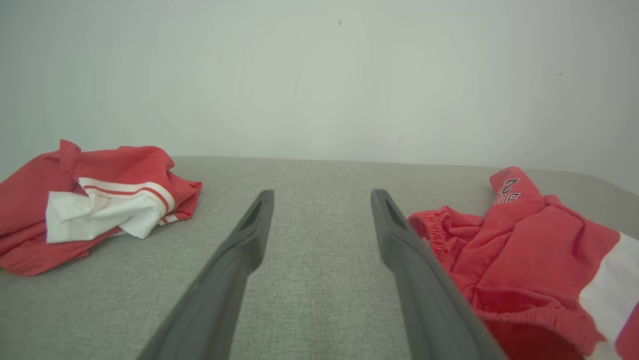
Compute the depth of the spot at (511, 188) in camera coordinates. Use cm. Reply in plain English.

About 31.1 cm from the camera.

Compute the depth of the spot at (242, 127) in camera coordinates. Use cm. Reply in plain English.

Estimated at 59.6 cm.

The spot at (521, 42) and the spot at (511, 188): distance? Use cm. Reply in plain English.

That's roughly 46.3 cm.

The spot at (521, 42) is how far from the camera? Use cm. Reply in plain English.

It's about 53.8 cm away.

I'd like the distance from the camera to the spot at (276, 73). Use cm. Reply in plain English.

About 54.5 cm.

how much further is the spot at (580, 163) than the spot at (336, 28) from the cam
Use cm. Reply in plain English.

Estimated 18.1 cm.

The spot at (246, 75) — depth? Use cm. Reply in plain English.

It's roughly 54.3 cm from the lens.

